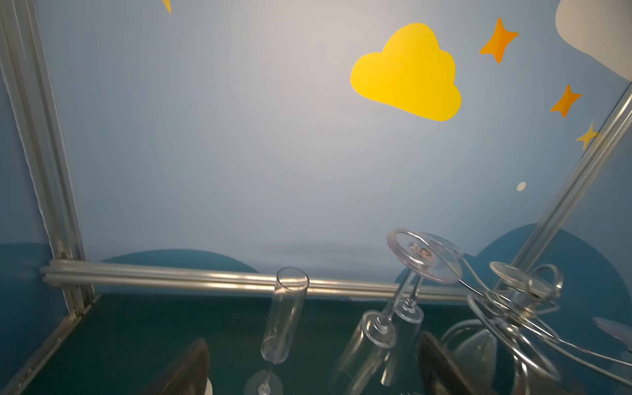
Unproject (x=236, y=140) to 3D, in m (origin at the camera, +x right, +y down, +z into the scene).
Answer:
(-0.140, -0.140, 0.415)

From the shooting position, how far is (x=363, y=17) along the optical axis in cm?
37.1

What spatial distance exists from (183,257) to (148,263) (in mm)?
74

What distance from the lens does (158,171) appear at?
16.26 inches

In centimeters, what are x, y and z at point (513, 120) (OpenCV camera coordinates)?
(47.1, -21.7, 51.5)

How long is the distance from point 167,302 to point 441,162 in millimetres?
704

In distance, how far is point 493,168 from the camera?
22.13 inches

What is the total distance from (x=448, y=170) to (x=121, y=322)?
2.564 feet

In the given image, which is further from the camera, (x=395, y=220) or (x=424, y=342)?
(x=395, y=220)

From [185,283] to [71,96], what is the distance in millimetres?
350

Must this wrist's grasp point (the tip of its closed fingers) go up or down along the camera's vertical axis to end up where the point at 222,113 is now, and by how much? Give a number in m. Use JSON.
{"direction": "up", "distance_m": 0.228}

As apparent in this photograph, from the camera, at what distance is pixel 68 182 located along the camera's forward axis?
0.39 metres

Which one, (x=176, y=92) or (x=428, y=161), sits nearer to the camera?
(x=176, y=92)

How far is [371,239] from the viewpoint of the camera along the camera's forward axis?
58.3 cm

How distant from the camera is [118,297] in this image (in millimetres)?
483

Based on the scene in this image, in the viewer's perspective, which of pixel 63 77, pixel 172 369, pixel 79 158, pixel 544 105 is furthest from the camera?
pixel 544 105

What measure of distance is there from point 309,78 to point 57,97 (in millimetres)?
394

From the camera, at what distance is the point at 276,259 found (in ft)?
1.80

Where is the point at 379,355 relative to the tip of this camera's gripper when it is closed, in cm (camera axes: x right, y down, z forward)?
(8.3, 9.8, 16.9)

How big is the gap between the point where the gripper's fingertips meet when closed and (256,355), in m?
0.42

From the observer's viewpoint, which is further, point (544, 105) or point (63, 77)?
point (544, 105)

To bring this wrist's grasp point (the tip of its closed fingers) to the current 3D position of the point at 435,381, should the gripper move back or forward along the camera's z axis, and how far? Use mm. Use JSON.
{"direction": "back", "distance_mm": 17}

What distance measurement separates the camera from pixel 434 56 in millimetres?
420

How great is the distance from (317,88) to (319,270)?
0.40m

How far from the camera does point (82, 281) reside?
421 millimetres

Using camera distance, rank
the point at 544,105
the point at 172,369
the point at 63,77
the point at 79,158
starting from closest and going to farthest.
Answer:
the point at 172,369 → the point at 63,77 → the point at 79,158 → the point at 544,105

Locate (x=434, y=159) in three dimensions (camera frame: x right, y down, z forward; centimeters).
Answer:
(29.2, -13.3, 51.8)
